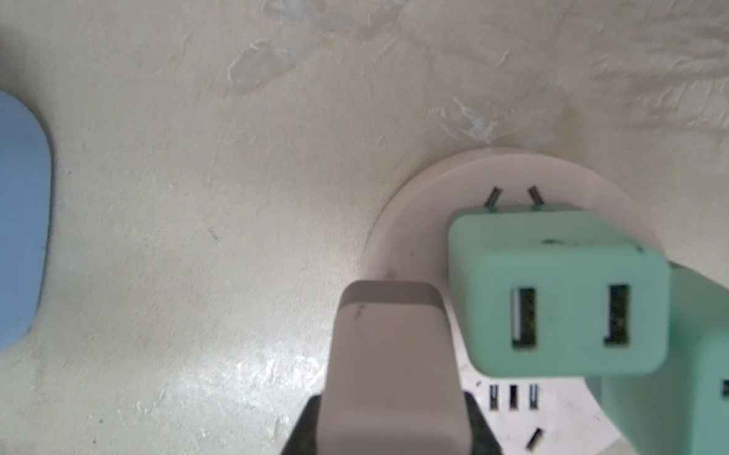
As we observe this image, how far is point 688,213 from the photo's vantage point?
14.7 centimetres

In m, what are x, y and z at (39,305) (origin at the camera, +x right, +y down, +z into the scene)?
(-0.128, 0.028, 0.176)

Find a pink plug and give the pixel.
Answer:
[392,335]

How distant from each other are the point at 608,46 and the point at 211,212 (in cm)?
15.5

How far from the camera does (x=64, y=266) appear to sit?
17.1cm

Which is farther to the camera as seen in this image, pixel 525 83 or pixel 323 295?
pixel 323 295

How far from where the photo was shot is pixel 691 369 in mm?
83

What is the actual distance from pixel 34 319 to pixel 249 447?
98 mm

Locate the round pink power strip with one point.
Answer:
[417, 199]

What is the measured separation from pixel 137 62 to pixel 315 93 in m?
0.07

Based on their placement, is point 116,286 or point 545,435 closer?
point 545,435

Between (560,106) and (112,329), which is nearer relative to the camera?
(560,106)

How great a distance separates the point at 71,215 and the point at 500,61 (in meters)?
0.17

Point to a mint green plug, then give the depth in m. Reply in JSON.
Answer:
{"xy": [556, 295], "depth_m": 0.082}

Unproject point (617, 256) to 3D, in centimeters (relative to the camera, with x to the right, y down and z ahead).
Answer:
(5.0, 0.5, 8.0)

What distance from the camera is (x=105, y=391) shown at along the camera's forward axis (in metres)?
0.18

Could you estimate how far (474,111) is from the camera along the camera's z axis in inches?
5.76

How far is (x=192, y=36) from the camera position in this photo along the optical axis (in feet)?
0.49

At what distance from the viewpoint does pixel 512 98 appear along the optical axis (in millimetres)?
144

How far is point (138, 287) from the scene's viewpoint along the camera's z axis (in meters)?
0.17
